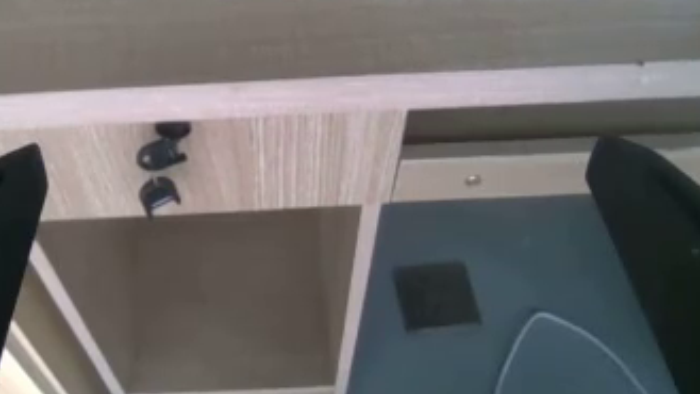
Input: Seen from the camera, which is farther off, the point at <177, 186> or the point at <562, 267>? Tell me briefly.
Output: The point at <562, 267>, by depth.
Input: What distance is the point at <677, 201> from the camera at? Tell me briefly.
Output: It's 0.114 m away.
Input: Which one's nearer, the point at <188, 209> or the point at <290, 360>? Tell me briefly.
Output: It's the point at <188, 209>.
